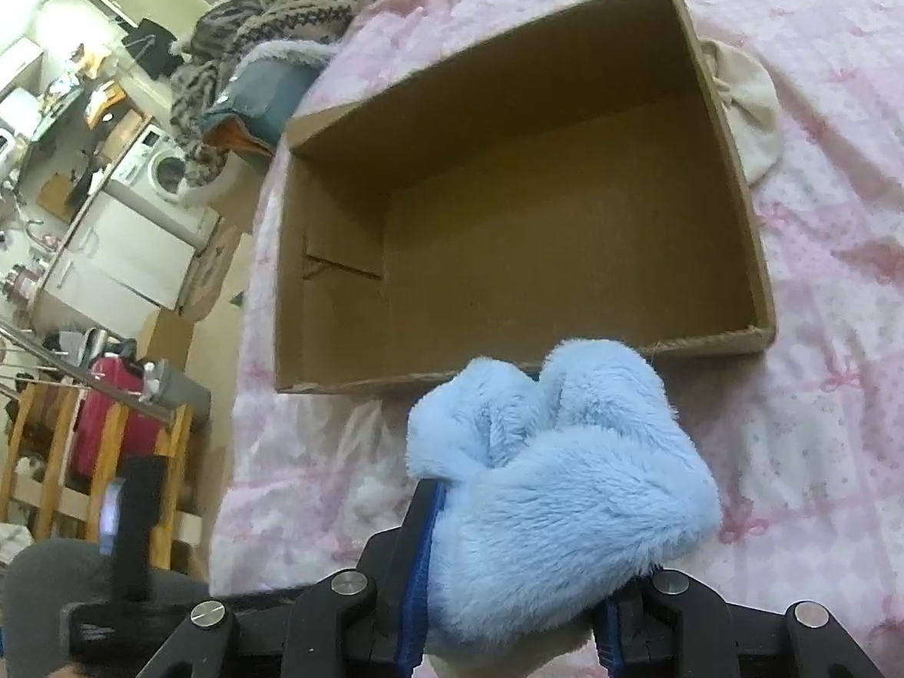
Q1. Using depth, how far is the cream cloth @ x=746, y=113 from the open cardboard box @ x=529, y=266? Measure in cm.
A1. Looks like 20.0 cm.

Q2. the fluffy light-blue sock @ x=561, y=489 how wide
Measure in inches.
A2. About 2.2 in.

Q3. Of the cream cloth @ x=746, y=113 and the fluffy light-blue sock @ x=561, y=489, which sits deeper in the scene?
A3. It's the cream cloth.

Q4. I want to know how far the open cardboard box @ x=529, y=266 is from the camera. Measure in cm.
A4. The depth is 30.8 cm.

